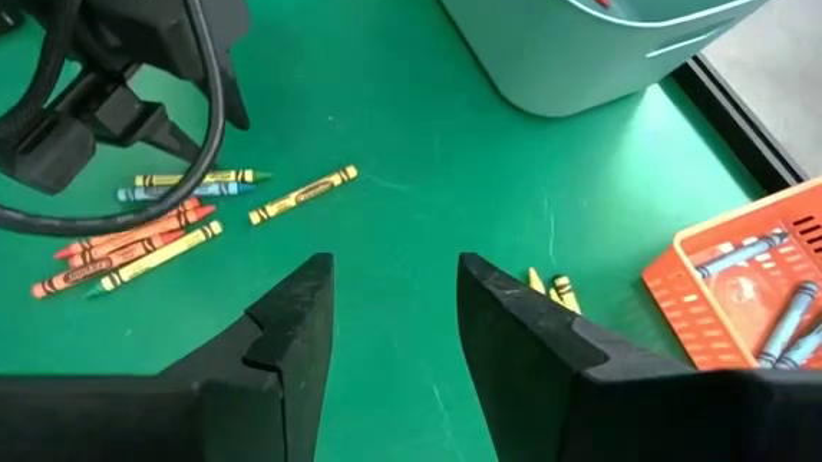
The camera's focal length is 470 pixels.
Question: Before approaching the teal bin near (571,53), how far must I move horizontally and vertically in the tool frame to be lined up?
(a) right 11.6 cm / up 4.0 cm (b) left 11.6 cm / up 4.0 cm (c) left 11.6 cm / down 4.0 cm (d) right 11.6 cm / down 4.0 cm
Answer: (a)

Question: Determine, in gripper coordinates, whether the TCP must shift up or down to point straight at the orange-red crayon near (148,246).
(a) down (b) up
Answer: (a)

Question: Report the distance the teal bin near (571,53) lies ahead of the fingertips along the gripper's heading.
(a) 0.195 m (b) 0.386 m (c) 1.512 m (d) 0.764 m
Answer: (a)

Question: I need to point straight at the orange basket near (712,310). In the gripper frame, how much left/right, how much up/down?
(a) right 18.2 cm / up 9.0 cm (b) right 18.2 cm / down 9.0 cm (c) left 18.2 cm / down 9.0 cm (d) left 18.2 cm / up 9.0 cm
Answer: (b)

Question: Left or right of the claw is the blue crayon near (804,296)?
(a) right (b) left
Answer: (a)

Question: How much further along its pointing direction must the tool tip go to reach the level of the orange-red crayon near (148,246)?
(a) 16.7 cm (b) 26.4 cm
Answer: (a)

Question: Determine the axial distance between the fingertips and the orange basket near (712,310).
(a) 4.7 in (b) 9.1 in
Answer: (a)

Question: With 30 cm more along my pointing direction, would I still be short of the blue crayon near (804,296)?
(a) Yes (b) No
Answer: (b)

